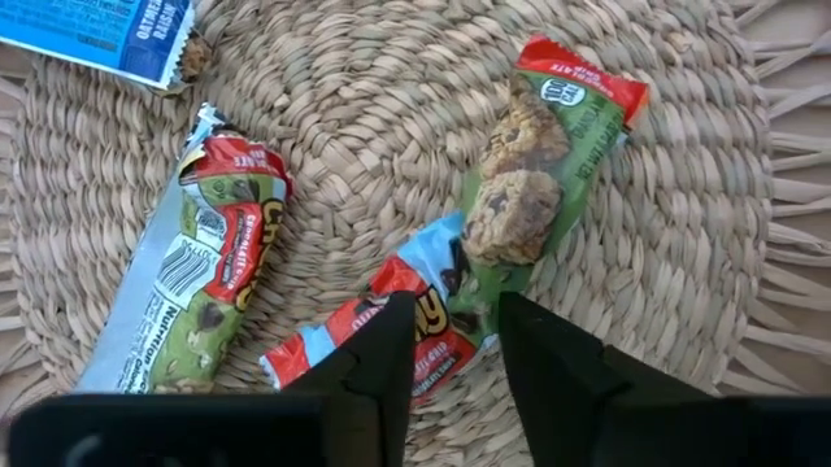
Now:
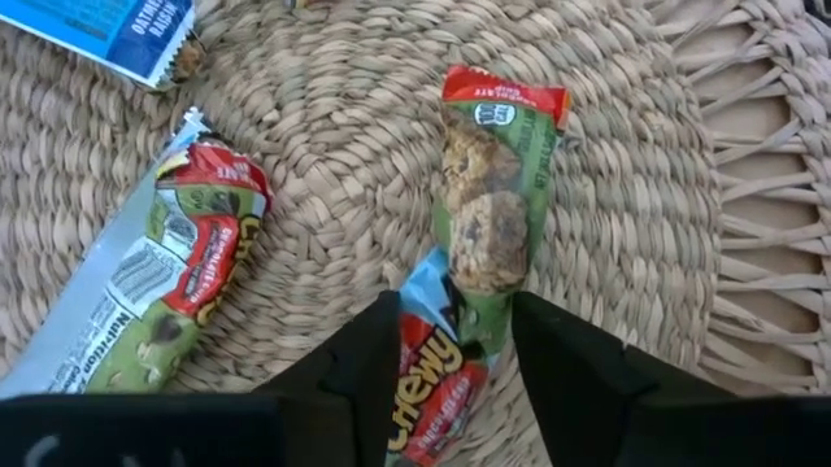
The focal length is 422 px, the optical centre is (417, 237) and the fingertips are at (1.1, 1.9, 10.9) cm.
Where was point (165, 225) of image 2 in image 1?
[197, 220]
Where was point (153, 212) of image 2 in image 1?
[185, 209]
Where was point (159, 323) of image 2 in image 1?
[203, 312]
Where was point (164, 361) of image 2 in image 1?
[212, 346]
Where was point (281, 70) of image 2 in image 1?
[285, 54]
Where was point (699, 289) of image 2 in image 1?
[750, 218]
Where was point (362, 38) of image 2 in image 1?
[359, 7]
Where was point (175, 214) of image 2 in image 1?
[203, 208]
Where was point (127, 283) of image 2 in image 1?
[171, 278]
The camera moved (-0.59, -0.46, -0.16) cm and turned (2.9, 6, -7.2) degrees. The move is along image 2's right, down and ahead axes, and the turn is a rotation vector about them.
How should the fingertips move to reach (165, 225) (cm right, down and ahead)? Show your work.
Same point in image 1: (197, 220)
Lens distortion: small
Without the rotation = (197, 220) rotated by (-2.9, -6, 7.2) degrees = (141, 209)
Disparity in x = 141 - 165 = -24 px
Pixels from centre = 141 - 417 = -276 px
Depth = (focal length · move right - pixels from centre · move ahead) / disparity = (422 · (-0.59) - (-276) · (-0.16)) / (-24) = (-248.98 - 44.16) / (-24) = -293.14 / (-24) = 12.2 cm
Right of the camera = (x - centre x) · depth / focal length = (165 - 417) · 12.2 / 422 = -7.3 cm
Down from the camera = (y - centre y) · depth / focal length = (225 - 237) · 12.2 / 422 = -0.3 cm
From the fingertips = (right, down, depth) - fingertips = (-7.3, -0.3, 12.2) - (1.1, 1.9, 10.9) = (-8.4, -2.2, 1.3) cm
Between the fingers? no
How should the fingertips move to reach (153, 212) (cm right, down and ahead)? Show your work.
Same point in image 1: (185, 209)
Lens distortion: small
Without the rotation = (185, 209) rotated by (-2.9, -6, 7.2) degrees = (129, 196)
Disparity in x = 129 - 153 = -24 px
Pixels from centre = 129 - 417 = -288 px
Depth = (focal length · move right - pixels from centre · move ahead) / disparity = (422 · (-0.59) - (-288) · (-0.16)) / (-24) = (-248.98 - 46.08) / (-24) = -295.06 / (-24) = 12.3 cm
Right of the camera = (x - centre x) · depth / focal length = (153 - 417) · 12.3 / 422 = -7.7 cm
Down from the camera = (y - centre y) · depth / focal length = (212 - 237) · 12.3 / 422 = -0.7 cm
From the fingertips = (right, down, depth) - fingertips = (-7.7, -0.7, 12.3) - (1.1, 1.9, 10.9) = (-8.8, -2.6, 1.4) cm
Between the fingers? no
